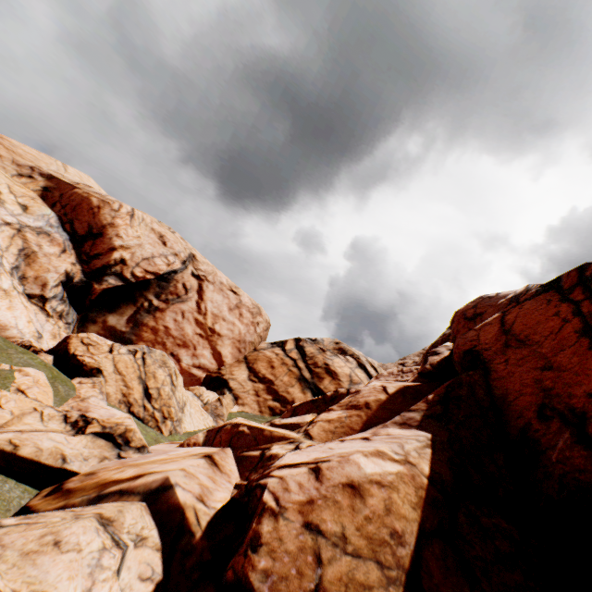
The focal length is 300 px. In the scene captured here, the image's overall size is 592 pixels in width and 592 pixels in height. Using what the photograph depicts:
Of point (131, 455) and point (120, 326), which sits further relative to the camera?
point (120, 326)

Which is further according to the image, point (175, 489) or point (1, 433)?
point (1, 433)

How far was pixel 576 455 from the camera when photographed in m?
8.83

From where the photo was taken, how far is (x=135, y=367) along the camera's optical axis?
19500 mm

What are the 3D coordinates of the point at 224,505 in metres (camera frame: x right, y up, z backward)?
(-2.02, -5.89, -8.32)

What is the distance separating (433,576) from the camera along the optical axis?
244 inches

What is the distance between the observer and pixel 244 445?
1326cm

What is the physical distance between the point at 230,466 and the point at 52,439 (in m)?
6.19

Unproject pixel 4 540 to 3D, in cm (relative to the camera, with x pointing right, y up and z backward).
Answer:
(-501, -420, -508)

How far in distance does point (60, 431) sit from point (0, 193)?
22174 mm

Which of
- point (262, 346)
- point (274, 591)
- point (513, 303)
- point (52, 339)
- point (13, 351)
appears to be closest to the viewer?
point (274, 591)

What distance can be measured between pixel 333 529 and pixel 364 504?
97 cm

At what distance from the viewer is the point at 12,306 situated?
20.1 meters

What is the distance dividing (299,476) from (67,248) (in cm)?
2859

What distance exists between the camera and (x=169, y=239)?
33438mm

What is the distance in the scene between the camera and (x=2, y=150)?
2953cm

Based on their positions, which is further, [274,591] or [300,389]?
[300,389]

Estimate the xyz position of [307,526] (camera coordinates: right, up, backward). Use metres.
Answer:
(0.23, -4.65, -5.97)

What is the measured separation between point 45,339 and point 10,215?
1005 centimetres

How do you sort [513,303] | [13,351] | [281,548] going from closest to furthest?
[281,548]
[513,303]
[13,351]

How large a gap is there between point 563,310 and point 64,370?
83.2 feet

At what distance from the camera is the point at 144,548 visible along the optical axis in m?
6.82

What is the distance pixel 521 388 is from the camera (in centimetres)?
1110
